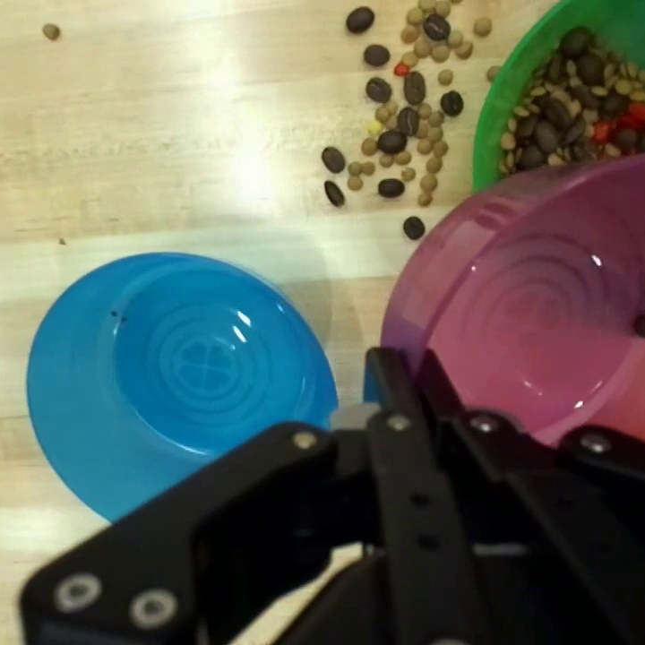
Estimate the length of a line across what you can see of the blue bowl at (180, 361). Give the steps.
True size ≈ 12.7 cm
Edges: (33, 426), (295, 310)
Size in the image = √((295 − 33)² + (426 − 310)²) = 287 px
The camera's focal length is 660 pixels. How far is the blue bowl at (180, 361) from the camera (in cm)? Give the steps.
Distance from the camera = focal length × true size / size in the image = 660 × 12.7 / 287 = 29.2 cm
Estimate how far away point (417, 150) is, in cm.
25.1
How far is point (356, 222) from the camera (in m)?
0.261
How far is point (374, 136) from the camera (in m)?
0.251
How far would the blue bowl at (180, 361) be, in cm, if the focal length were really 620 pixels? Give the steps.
Distance from the camera = focal length × true size / size in the image = 620 × 12.7 / 287 = 27.4 cm
